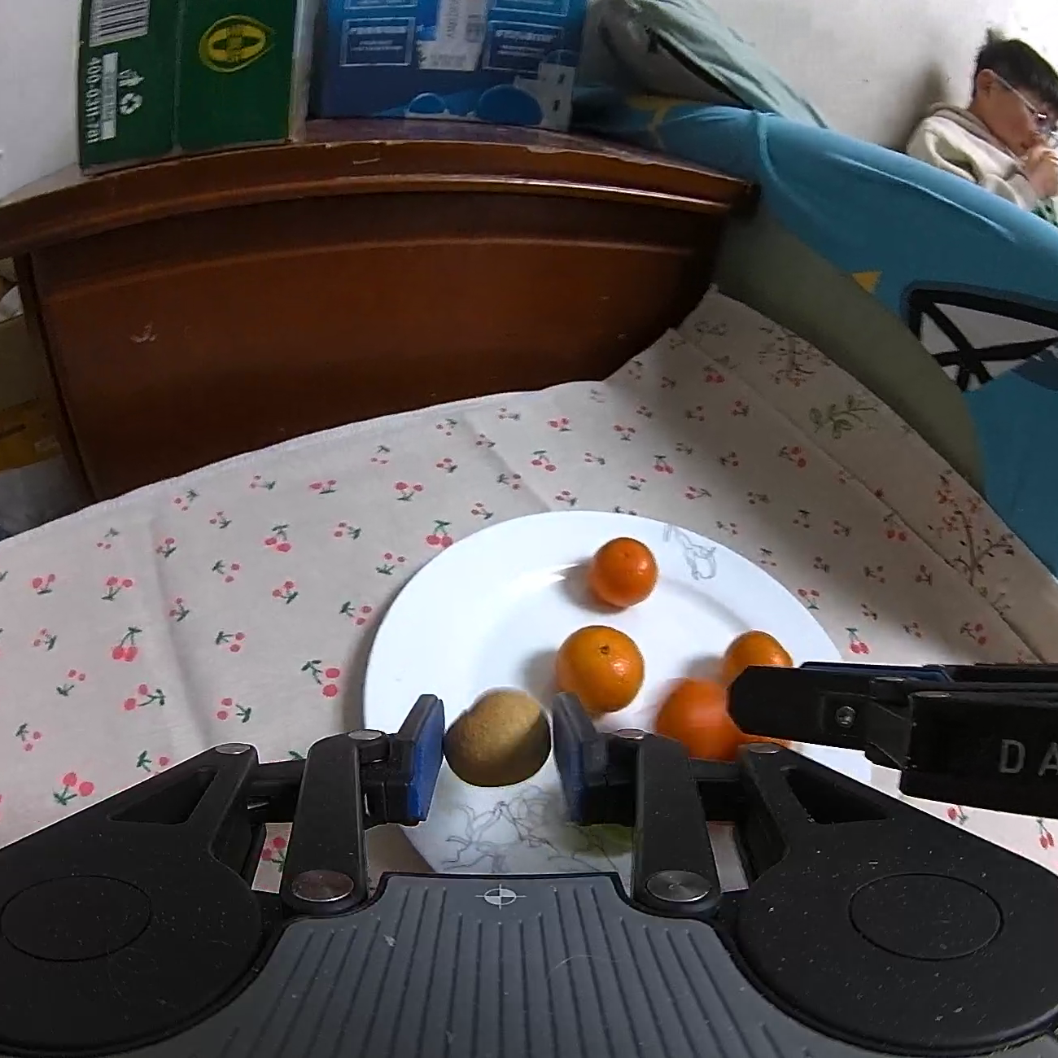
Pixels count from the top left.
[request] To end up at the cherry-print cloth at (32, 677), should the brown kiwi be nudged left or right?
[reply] Left.
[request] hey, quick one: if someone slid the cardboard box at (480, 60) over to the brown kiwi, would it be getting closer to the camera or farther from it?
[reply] Closer.
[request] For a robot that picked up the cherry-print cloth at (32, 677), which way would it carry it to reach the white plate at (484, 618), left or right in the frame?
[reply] Right.
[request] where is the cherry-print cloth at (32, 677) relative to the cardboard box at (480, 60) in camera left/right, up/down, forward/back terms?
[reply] 7.1 inches to the left, 19.2 inches down, 7.9 inches back.
